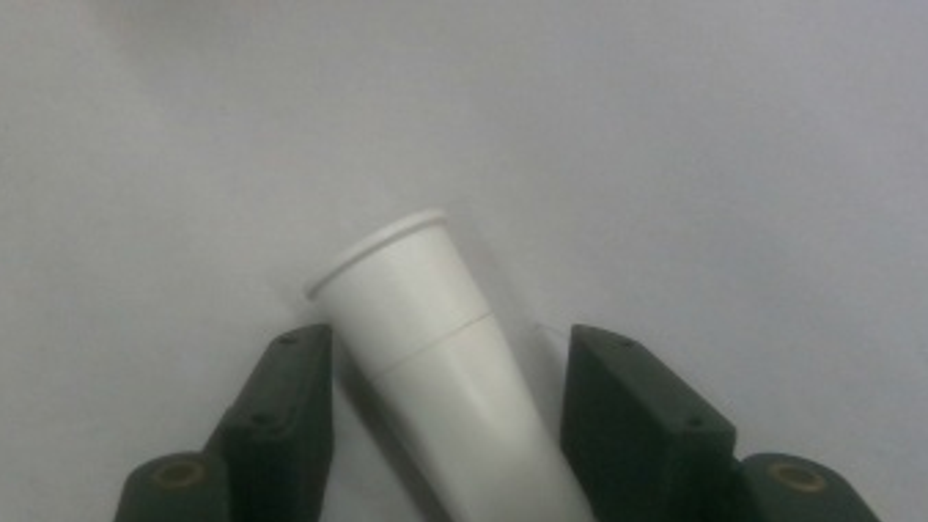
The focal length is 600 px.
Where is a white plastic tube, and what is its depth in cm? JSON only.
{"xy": [396, 295], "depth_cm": 9.1}
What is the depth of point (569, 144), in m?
0.12
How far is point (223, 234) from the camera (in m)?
0.12
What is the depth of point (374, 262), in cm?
9.2
